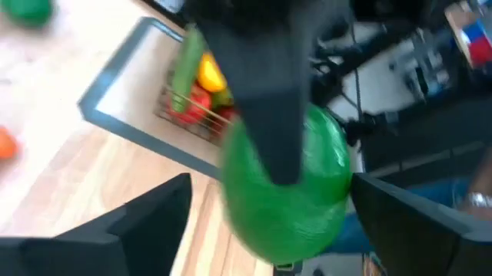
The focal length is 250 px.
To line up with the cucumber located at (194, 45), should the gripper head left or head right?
left
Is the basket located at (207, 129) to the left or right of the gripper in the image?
left
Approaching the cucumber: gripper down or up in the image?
up
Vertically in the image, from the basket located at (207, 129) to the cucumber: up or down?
up
